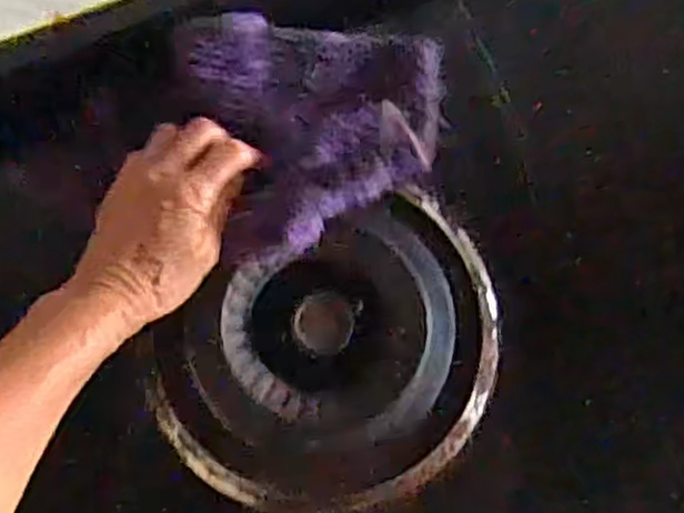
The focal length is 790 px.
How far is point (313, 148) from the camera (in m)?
0.466
